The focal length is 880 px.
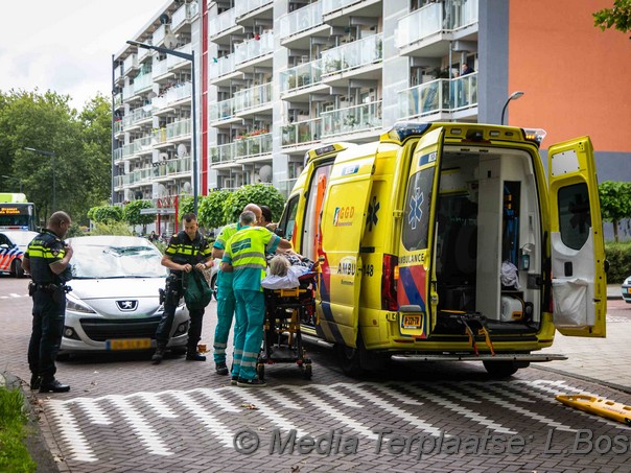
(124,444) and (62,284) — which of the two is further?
(62,284)

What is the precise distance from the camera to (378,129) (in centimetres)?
3443

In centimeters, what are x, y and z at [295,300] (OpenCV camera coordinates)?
(-23, 72, 997)

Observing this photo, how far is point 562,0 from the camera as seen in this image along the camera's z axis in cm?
3087

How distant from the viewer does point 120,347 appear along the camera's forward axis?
37.0ft

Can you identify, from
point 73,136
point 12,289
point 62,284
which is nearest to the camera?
point 62,284

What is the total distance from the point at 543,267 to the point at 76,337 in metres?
5.82

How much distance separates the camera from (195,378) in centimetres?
1017

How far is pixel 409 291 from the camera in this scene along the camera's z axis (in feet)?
29.0

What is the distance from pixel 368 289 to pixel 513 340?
1.64 meters

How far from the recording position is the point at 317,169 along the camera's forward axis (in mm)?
11868

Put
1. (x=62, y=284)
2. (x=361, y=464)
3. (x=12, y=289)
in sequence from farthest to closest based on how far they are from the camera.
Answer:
(x=12, y=289) → (x=62, y=284) → (x=361, y=464)

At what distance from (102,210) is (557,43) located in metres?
49.0

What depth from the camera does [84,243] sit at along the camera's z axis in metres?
13.3

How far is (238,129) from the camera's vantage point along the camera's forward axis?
53.5 metres

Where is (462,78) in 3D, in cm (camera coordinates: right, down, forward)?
(482, -518, 2881)

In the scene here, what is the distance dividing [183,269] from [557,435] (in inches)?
224

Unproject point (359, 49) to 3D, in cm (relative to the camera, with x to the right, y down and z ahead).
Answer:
(185, -778, 3657)

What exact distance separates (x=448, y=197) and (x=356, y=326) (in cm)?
215

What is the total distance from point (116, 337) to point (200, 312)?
1107mm

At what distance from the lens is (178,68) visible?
213 feet

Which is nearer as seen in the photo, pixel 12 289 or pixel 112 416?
pixel 112 416

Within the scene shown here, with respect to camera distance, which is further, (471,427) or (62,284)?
(62,284)
